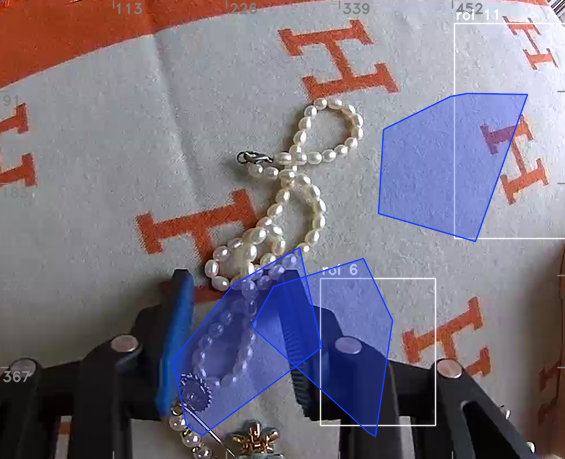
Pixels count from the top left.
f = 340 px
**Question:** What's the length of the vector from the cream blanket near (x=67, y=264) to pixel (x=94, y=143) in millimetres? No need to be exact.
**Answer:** It comes to 53 millimetres.

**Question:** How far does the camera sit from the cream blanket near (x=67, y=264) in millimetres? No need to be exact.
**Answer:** It's about 119 millimetres away.

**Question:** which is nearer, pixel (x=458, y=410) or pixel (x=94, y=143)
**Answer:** Pixel (x=458, y=410) is nearer.

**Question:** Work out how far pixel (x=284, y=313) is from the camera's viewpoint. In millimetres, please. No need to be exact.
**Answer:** Looks like 113 millimetres.

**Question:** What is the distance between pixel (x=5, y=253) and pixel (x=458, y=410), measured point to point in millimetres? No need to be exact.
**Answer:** Close to 172 millimetres.

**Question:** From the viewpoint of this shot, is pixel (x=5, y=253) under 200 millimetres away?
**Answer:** yes

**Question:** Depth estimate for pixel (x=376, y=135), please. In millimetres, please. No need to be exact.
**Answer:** Around 143 millimetres.

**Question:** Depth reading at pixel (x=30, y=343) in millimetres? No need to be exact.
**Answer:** Looks like 113 millimetres.

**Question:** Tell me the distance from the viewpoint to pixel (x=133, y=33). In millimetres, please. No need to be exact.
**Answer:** Approximately 131 millimetres.

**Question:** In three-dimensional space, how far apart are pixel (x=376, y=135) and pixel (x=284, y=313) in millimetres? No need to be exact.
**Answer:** They're about 86 millimetres apart.

